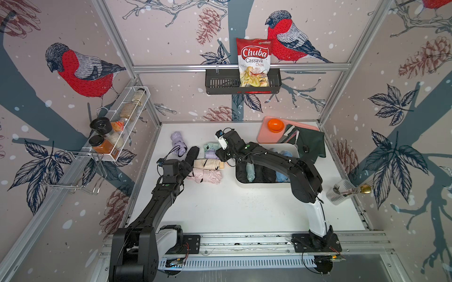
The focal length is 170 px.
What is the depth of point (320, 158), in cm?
102.3
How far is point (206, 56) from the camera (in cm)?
93.5
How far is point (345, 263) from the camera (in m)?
0.705
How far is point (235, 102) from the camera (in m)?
1.180
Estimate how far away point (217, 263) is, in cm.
70.9
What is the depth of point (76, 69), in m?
0.643
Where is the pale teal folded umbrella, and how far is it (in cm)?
(251, 174), 89.6 cm
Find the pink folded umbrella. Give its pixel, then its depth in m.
(200, 175), 0.908 m
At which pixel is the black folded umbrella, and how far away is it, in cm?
(260, 170), 92.4 cm
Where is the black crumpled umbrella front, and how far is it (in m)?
(269, 174), 0.911 m
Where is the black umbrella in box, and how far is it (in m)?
(240, 167), 0.926 m
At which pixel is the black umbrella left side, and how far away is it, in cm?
(191, 155), 102.6 cm
